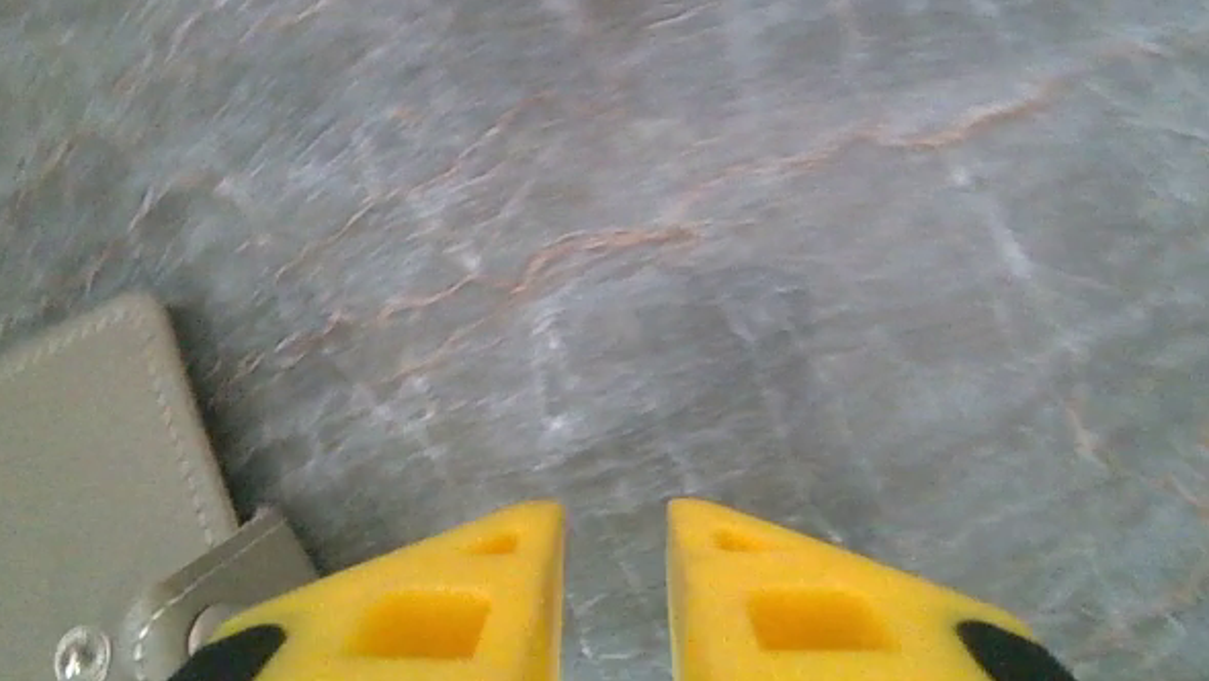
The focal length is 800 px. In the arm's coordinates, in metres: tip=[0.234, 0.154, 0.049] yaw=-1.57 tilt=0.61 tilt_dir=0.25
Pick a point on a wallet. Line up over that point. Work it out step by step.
Wallet: at (103, 558)
Going straight down, the gripper lands at: (656, 482)
Offset right in the picture ≈ -0.092 m
Offset up in the picture ≈ -0.013 m
Picture right, in the arm's axes = (cos(yaw), sin(yaw)) = (cos(-1.57), sin(-1.57)) = (0.001, -1.000)
Picture up, in the arm's axes = (-sin(yaw), cos(yaw)) = (1.000, 0.001)
Move = offset right × picture right + offset up × picture up = -0.092 × (0.001, -1.000) + (-0.013) × (1.000, 0.001) = (-0.013, 0.092) m
Goal = tip + move = (0.234, 0.154) + (-0.013, 0.092) = (0.221, 0.246) m
Length of the move = √((-0.013)² + 0.092²) = 0.093 m
Already lined up (within 0.02 m)? 0.093 ≥ 0.02, so no
